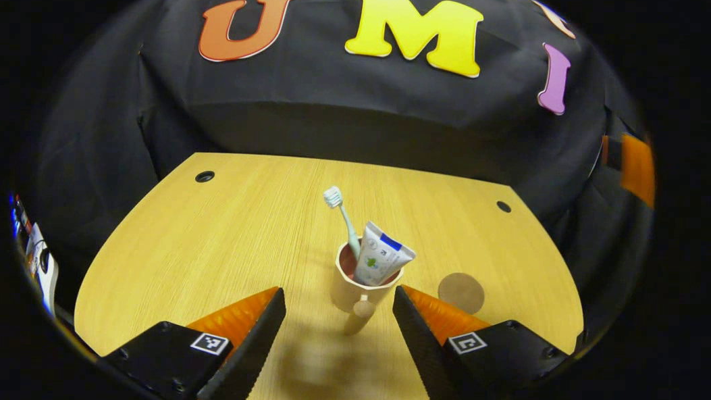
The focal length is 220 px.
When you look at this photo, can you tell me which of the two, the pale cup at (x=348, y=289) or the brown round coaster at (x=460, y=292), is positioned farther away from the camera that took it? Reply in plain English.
Between the pale cup at (x=348, y=289) and the brown round coaster at (x=460, y=292), the object deeper in the scene is the brown round coaster.
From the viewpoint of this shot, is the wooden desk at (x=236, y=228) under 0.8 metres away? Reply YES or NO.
YES
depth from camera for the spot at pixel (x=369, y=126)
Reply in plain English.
Along the camera's viewing axis, the spot at pixel (x=369, y=126) is 0.499 metres out.
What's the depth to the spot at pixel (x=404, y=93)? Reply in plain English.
Judging by eye, the spot at pixel (x=404, y=93) is 0.445 metres from the camera.
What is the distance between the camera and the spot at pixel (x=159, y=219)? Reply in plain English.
From the viewpoint of this photo, the spot at pixel (x=159, y=219) is 0.289 metres away.
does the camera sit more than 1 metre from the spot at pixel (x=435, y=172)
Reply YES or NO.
NO
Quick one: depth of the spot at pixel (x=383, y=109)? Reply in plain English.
The image puts the spot at pixel (x=383, y=109) at a depth of 0.470 metres.
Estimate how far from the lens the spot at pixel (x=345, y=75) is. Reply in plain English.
In this image, the depth of the spot at pixel (x=345, y=75) is roughly 0.422 metres.
